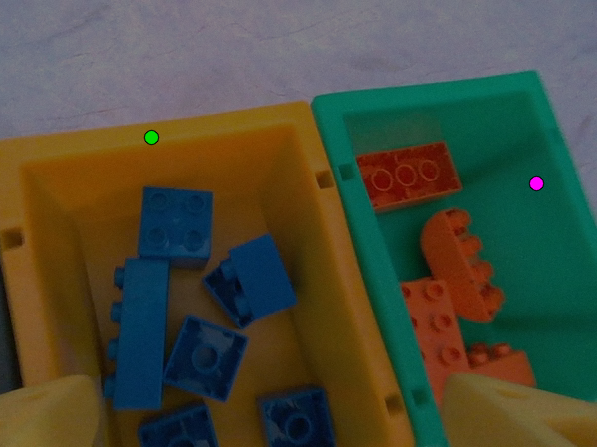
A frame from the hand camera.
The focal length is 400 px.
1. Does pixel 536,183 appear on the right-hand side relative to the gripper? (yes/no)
yes
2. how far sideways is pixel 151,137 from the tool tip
0.042m to the left
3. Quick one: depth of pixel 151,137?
0.145m
